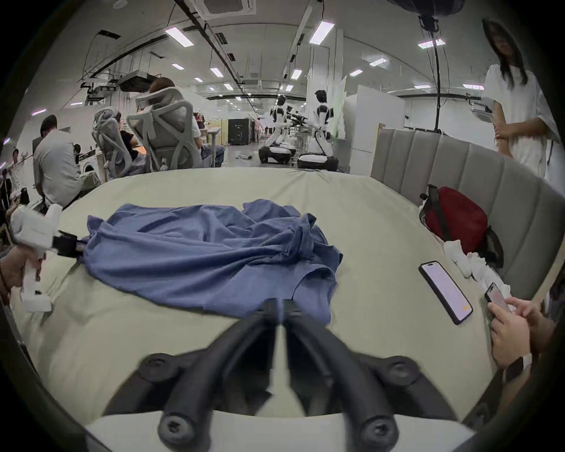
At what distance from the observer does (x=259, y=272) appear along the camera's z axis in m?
0.240

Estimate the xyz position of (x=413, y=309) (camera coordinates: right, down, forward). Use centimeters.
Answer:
(21.5, 13.7, 19.7)

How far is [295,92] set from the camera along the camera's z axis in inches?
223.14

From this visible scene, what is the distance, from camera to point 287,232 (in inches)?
10.66

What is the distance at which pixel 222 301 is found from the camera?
0.193 meters

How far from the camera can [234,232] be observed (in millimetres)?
329

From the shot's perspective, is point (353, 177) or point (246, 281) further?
point (353, 177)

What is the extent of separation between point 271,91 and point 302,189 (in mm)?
7794

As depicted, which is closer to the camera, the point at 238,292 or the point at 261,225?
the point at 238,292

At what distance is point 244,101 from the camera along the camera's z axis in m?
5.916

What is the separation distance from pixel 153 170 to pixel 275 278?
135.6 centimetres

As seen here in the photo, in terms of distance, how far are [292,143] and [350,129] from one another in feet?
5.294

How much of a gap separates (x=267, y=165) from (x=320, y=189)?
288.1 cm

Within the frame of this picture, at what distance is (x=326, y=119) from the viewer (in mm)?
2324

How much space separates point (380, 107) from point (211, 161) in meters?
2.834

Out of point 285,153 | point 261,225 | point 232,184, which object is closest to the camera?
point 261,225

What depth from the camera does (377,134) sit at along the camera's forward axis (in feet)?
2.773

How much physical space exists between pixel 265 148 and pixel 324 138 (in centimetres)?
132.2

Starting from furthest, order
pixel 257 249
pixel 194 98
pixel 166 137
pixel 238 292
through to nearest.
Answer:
1. pixel 194 98
2. pixel 166 137
3. pixel 257 249
4. pixel 238 292

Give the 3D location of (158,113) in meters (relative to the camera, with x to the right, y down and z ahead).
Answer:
(-0.706, -0.644, 0.632)

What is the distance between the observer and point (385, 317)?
192 mm

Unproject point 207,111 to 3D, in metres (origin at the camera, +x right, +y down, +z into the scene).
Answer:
(-3.209, -4.931, 5.606)

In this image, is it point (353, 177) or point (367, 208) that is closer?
point (367, 208)
